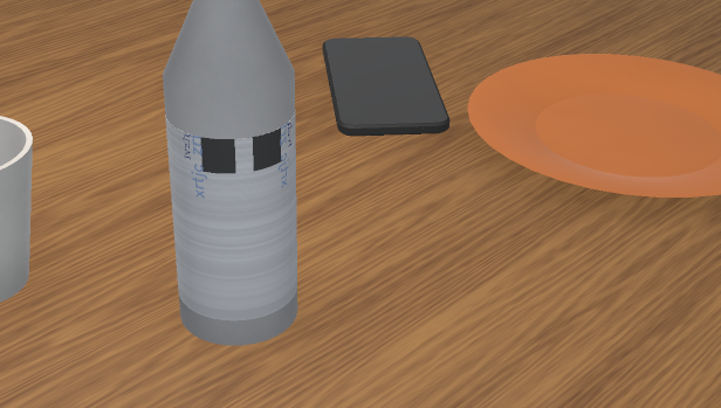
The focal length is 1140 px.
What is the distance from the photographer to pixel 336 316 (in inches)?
22.82

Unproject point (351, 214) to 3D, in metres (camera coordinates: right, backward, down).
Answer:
(-0.005, -0.668, 0.006)

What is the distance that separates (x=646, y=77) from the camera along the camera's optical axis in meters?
0.822

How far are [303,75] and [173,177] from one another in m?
0.329

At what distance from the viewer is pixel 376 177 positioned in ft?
2.323

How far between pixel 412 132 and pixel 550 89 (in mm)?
117

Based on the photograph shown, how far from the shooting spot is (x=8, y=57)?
861mm

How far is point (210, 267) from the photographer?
1.758ft

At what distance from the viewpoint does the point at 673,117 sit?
0.781 metres

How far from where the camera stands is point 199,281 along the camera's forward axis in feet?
1.782

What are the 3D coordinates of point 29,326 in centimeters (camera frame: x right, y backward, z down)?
(-16.5, -56.8, 6.1)

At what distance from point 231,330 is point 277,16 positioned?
44.9cm

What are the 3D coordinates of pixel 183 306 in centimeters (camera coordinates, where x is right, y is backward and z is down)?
(-8.8, -56.4, 5.1)

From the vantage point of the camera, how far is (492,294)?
599 millimetres

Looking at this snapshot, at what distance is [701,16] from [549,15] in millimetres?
131

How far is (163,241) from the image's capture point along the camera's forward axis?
2.096 feet
